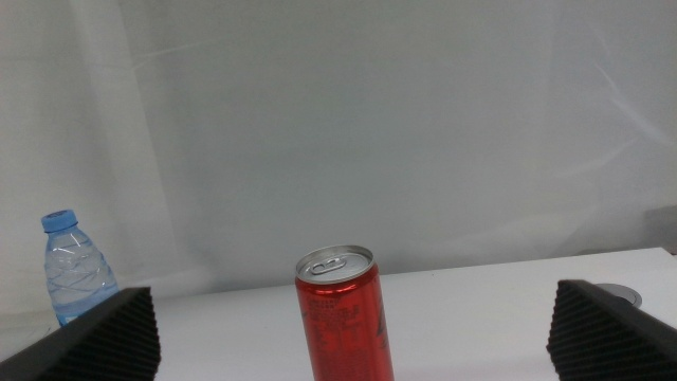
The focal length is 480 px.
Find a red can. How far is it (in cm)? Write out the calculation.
Pixel: (344, 311)
Opposite edges: (303, 322), (383, 310)
Size in pixels = √((383 − 303)² + (322 − 310)²) = 81 px
Real size ≈ 5.2 cm
Depth = focal length × real size / size in pixels = 480 × 5.2 / 81 = 30.8 cm
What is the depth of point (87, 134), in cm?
57.9
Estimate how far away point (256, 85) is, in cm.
55.5
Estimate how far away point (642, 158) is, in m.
0.57
